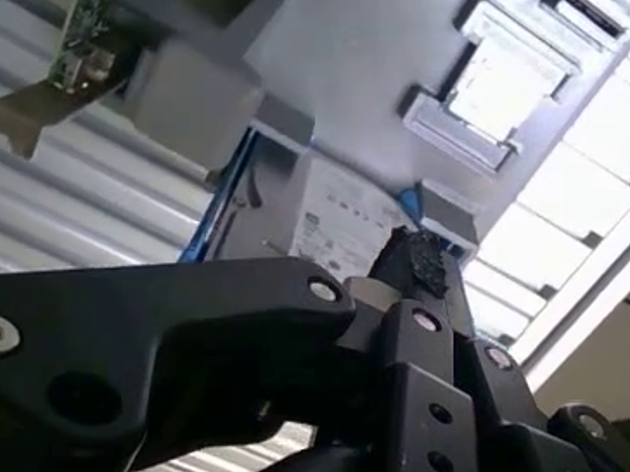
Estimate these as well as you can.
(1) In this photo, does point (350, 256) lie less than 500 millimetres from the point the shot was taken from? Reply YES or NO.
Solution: YES
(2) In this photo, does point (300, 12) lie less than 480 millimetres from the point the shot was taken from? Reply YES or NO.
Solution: YES
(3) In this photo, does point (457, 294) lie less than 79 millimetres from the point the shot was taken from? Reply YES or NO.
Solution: NO
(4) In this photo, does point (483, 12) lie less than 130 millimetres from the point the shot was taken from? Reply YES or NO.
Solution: NO
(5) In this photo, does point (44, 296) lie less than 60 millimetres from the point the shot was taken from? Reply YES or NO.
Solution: NO
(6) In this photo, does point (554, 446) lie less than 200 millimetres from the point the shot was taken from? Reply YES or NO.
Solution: YES
